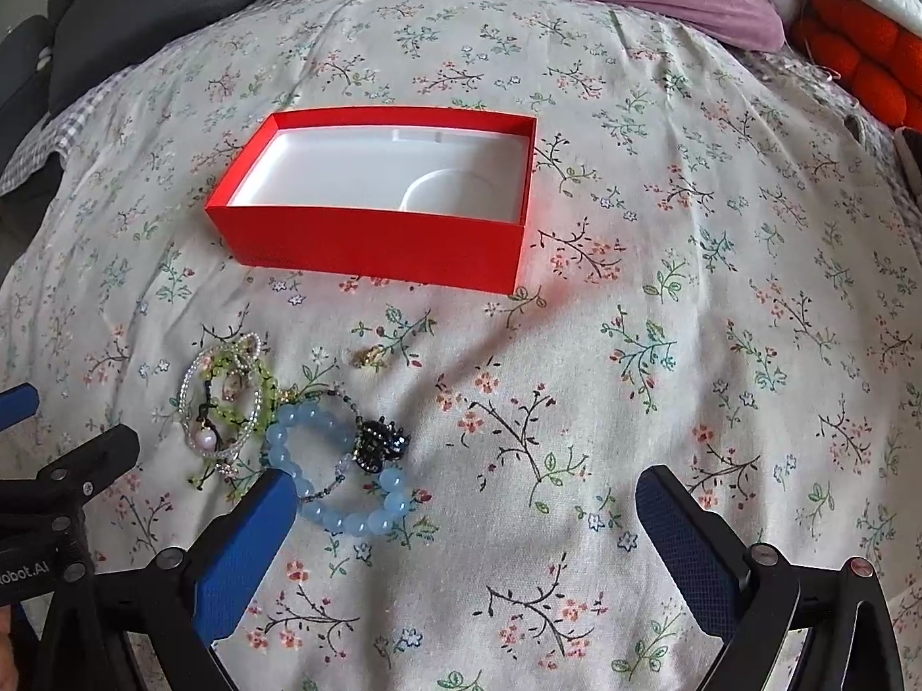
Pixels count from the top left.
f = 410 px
A gripper closing on the dark beaded charm needs an opening of about 2.4cm.
